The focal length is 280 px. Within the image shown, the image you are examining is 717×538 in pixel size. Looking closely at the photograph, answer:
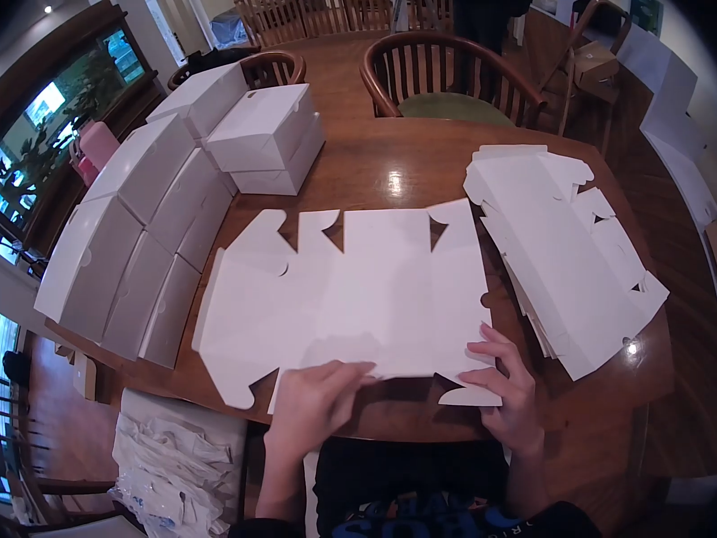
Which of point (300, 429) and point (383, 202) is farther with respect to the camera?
point (383, 202)

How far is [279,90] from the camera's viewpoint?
394mm

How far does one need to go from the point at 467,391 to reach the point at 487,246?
0.694 feet

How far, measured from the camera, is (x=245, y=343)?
1.104ft

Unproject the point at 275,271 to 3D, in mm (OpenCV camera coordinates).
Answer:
(-119, 4, 386)

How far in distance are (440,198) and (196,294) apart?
1.372 feet

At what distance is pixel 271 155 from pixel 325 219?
0.127 meters

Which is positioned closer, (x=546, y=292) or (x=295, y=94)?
(x=546, y=292)

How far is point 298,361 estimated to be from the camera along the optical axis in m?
0.325

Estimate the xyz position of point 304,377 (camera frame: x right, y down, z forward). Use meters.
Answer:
(-0.048, 0.096, 0.231)

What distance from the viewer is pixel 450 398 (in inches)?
8.74

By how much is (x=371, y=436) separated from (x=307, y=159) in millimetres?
441

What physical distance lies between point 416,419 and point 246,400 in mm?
202

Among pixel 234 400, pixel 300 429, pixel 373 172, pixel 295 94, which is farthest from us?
pixel 373 172

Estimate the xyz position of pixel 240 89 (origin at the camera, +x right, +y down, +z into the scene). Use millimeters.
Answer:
(-222, -347, 415)

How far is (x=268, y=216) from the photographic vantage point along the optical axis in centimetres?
39.3

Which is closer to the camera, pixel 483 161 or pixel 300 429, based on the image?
pixel 300 429

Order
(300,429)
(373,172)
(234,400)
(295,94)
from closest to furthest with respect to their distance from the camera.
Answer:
(300,429) → (234,400) → (295,94) → (373,172)

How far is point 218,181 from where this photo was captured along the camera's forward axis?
42.0 cm

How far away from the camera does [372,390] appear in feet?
1.054

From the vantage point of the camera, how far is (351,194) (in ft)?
1.454

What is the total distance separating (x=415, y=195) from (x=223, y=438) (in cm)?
66.6

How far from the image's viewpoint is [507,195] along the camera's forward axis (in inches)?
15.15
